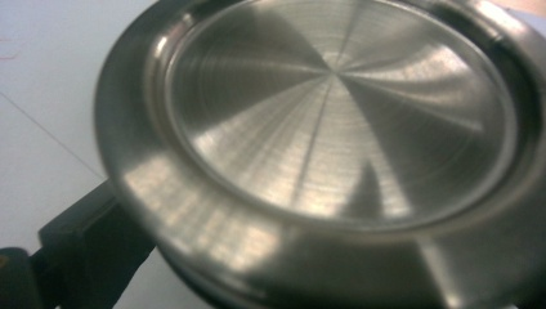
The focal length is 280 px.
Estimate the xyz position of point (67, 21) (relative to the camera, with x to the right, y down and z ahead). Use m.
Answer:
(-0.170, -0.111, 0.231)

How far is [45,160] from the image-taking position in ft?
0.53

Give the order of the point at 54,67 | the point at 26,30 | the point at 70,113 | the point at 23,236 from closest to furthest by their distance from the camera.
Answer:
the point at 23,236
the point at 70,113
the point at 54,67
the point at 26,30

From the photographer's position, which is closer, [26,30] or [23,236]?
[23,236]

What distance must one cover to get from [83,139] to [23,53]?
10.8cm

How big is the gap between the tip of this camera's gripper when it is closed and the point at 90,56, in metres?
0.19

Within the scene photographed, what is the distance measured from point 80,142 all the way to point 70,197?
0.120 feet

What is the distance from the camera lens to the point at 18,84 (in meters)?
0.19

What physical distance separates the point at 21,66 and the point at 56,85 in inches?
1.52

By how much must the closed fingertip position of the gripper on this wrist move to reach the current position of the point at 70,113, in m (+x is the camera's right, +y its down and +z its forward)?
(-0.139, -0.032, 0.066)

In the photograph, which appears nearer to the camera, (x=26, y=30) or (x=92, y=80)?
(x=92, y=80)

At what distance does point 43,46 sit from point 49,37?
0.01m

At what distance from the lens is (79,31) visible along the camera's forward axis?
224 millimetres

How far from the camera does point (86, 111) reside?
7.09 inches

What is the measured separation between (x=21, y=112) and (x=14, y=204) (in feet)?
0.22

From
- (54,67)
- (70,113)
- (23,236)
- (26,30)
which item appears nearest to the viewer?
(23,236)

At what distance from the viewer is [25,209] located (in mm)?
145

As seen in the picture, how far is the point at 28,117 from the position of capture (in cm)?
17.7

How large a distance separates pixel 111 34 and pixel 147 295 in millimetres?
201

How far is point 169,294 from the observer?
0.12 meters

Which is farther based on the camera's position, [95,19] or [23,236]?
[95,19]

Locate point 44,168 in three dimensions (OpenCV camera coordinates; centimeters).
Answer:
(-13.0, 0.8, 15.8)

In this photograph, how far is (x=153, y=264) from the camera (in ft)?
0.43

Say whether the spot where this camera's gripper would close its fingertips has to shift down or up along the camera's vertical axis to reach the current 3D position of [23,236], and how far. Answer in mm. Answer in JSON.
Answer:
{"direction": "down", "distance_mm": 34}

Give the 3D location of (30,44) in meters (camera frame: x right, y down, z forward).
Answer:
(-0.187, -0.085, 0.215)

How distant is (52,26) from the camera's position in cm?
22.8
